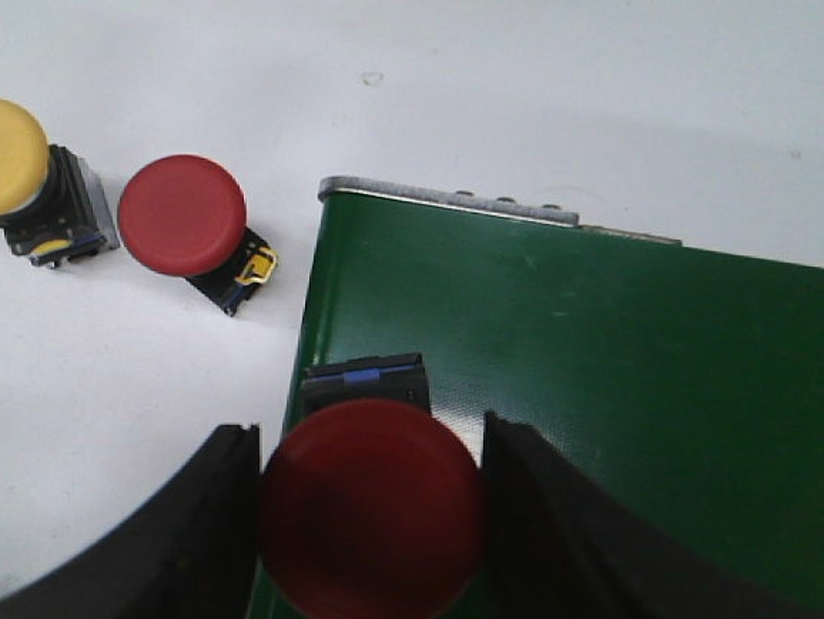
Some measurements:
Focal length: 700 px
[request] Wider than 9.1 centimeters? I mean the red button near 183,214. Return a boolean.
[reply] False
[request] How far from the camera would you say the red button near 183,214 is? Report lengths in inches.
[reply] Its depth is about 8.3 inches.
